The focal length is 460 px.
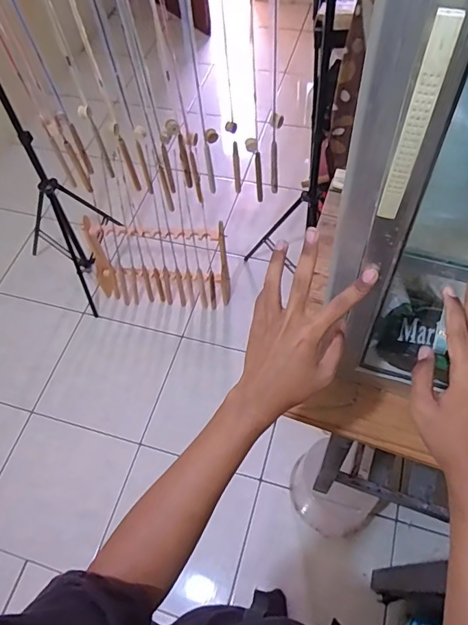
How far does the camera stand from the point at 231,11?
90.8cm

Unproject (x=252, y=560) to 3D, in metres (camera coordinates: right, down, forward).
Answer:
(0.050, 0.685, 1.264)

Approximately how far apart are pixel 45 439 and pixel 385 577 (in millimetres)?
1077

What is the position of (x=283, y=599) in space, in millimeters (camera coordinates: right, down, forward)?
(133, 764, 1219)

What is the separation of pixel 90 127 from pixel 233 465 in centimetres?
103.3

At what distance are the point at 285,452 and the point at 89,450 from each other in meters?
0.617

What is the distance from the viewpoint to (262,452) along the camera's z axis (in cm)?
135.4

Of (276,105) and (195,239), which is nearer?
(276,105)

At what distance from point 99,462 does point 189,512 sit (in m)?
1.121

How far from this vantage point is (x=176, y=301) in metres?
1.667

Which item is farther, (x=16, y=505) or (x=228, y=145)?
(x=16, y=505)

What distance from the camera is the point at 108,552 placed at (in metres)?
0.409

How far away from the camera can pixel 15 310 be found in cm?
173.7

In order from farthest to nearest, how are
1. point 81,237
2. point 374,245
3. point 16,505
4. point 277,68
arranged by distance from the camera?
point 81,237 → point 16,505 → point 277,68 → point 374,245

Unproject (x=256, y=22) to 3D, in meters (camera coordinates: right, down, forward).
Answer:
(0.045, -0.587, 0.927)

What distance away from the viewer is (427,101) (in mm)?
261

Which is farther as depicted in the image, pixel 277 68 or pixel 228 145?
pixel 228 145

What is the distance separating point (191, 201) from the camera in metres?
1.376

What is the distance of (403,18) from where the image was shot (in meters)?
0.260

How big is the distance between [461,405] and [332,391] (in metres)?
0.262

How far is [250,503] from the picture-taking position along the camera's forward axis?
1.313 meters

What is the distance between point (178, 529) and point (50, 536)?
44.66 inches

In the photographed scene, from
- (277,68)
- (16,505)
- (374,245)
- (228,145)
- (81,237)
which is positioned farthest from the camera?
(81,237)
